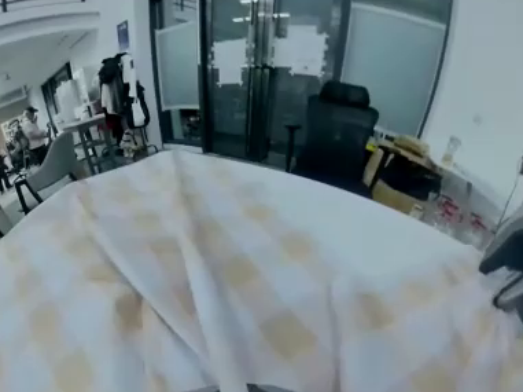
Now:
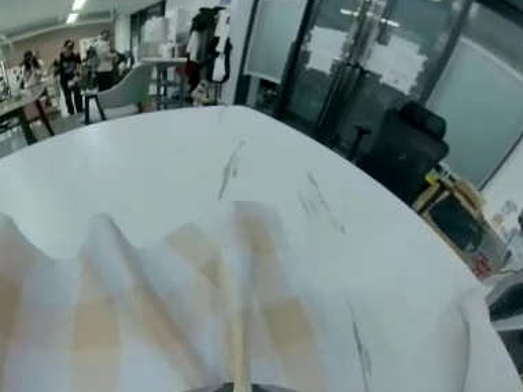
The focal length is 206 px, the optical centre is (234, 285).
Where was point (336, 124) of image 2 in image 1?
[264, 128]
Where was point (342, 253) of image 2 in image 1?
[354, 323]
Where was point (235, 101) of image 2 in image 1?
[163, 139]
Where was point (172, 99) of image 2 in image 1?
[103, 157]
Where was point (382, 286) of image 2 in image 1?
[407, 341]
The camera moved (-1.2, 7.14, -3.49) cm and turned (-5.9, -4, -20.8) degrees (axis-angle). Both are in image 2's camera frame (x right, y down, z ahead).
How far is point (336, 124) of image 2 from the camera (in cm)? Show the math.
In image 1: (264, 128)
Lens distortion: too large to triangulate
Estimated depth ≈ 192.4 cm
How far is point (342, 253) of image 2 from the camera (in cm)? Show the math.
In image 1: (354, 323)
Lens distortion: too large to triangulate
Estimated depth ≈ 16.7 cm
